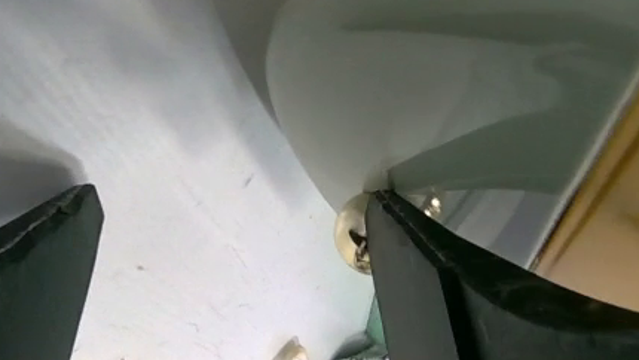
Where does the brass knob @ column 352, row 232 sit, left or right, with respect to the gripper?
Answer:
right
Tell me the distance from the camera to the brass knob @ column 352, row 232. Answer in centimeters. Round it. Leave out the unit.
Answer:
16
